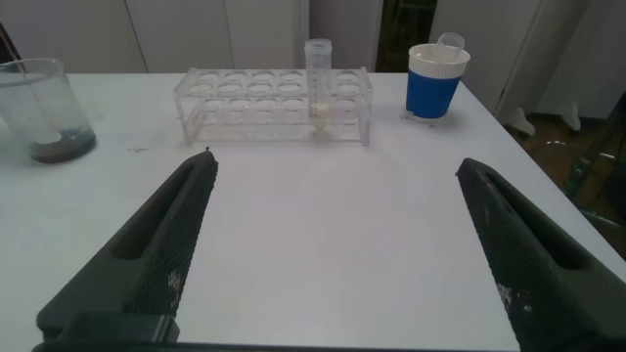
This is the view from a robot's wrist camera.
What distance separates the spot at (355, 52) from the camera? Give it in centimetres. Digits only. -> 122
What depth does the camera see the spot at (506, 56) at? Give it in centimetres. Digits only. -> 142
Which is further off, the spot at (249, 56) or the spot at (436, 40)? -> spot at (436, 40)
